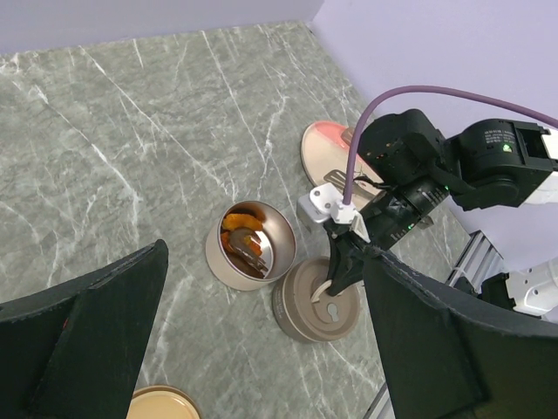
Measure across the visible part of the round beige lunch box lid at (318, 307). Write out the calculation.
Physical size ≈ 11.4 cm
Edges: (285, 274), (345, 334)
Size in pixels = √((345 - 285)² + (334 - 274)²) = 85 px
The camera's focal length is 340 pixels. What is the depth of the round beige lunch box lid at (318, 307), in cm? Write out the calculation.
Distance from the camera = focal length × physical size / size in pixels = 340 × 11.4 / 85 = 45.6 cm
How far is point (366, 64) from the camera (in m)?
0.873
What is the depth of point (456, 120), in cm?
79.1
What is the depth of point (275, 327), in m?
0.483
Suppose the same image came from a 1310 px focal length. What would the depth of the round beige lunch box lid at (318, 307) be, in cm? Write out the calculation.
Distance from the camera = focal length × physical size / size in pixels = 1310 × 11.4 / 85 = 175.7 cm
